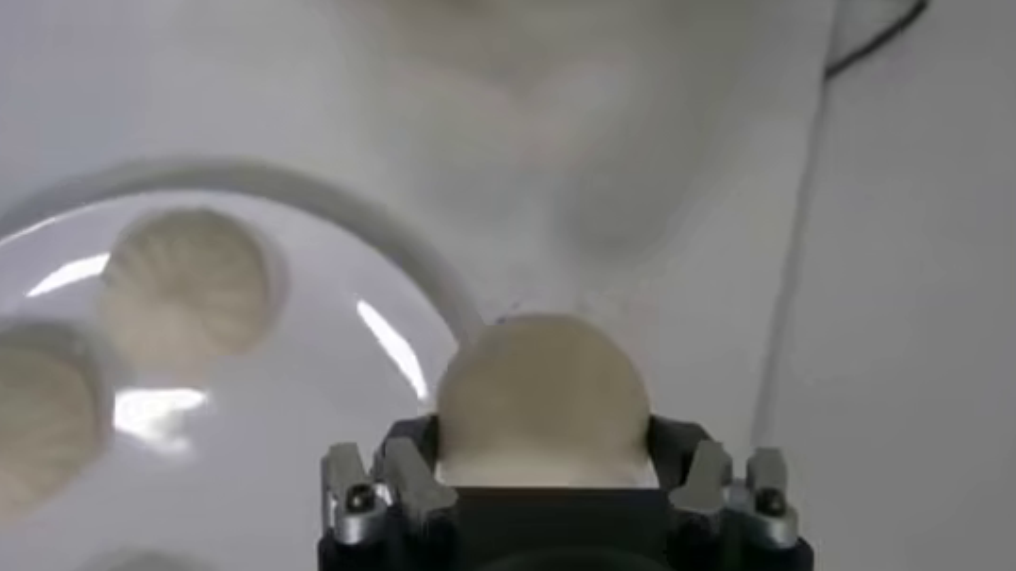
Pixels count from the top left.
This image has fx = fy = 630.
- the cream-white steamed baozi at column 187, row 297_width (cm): 8.7
